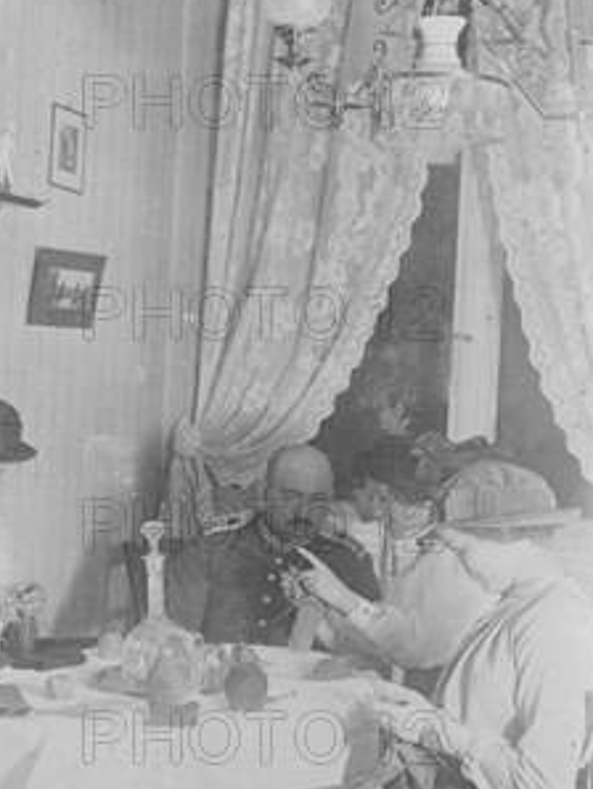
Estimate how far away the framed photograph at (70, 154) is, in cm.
570.3
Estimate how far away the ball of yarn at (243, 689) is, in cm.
359.4
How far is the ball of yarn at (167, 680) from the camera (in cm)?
356.4
